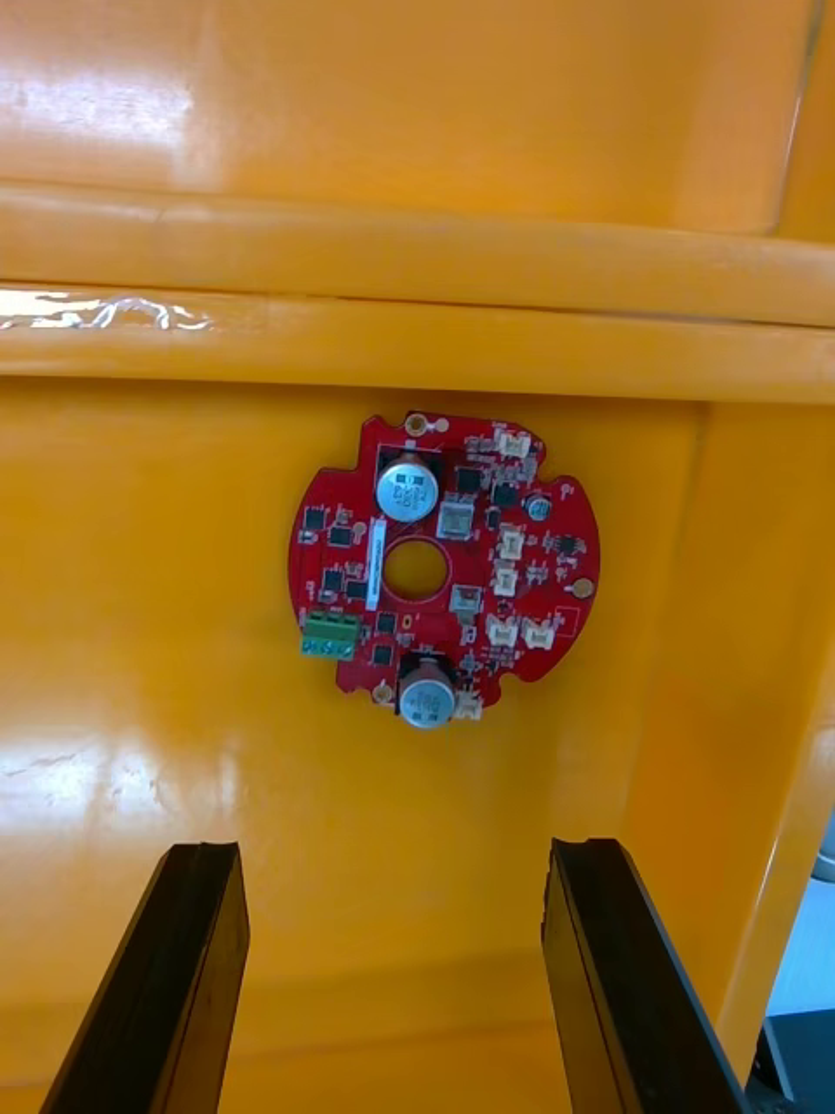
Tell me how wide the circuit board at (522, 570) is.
Around 0.09 metres.
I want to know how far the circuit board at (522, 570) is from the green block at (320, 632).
Around 0.06 metres.
